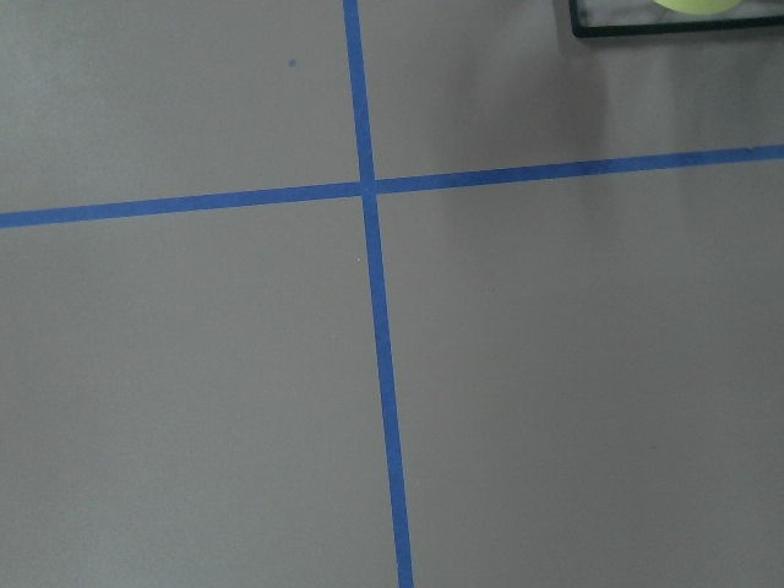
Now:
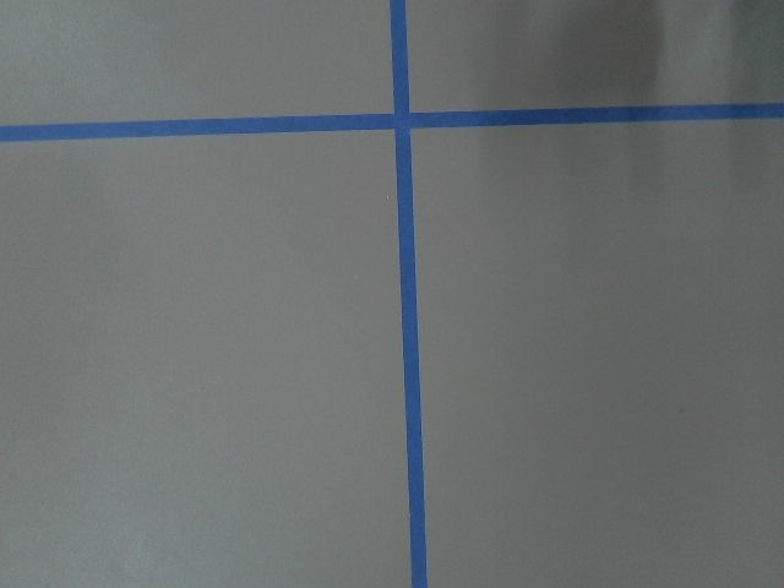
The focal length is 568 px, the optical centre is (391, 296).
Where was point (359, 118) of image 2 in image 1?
[328, 187]
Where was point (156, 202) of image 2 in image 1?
[140, 277]
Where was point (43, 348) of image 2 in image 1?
[38, 421]
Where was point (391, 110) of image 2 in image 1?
[357, 179]
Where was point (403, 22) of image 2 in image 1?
[364, 97]
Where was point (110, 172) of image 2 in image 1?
[97, 251]
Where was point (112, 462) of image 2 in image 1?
[107, 528]
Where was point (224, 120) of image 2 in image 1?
[202, 197]
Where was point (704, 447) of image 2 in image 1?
[679, 482]
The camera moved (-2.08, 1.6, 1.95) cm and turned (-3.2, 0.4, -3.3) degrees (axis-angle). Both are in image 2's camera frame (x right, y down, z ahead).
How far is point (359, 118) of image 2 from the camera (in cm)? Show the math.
Same point in image 1: (328, 187)
Lens distortion: small
With the camera's turn undone = (328, 187) rotated by (3.2, -0.4, 3.3) degrees = (331, 150)
Parallax in y = 150 - 118 = 32 px
Pixels from centre = 150 - 296 = -146 px
Depth = (focal length * move down - pixels from centre * move ahead) / parallax = (568 * 1.6 - (-146) * 1.95) / 32 = (908.8 - (-284.7)) / 32 = 1193.5 / 32 = 37.3 cm
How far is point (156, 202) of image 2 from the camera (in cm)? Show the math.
Same point in image 1: (140, 277)
Lens distortion: small
With the camera's turn undone = (140, 277) rotated by (3.2, -0.4, 3.3) degrees = (137, 230)
Parallax in y = 230 - 202 = 28 px
Pixels from centre = 230 - 296 = -66 px
Depth = (focal length * move down - pixels from centre * move ahead) / parallax = (568 * 1.6 - (-66) * 1.95) / 28 = (908.8 - (-128.7)) / 28 = 1037.5 / 28 = 37.1 cm
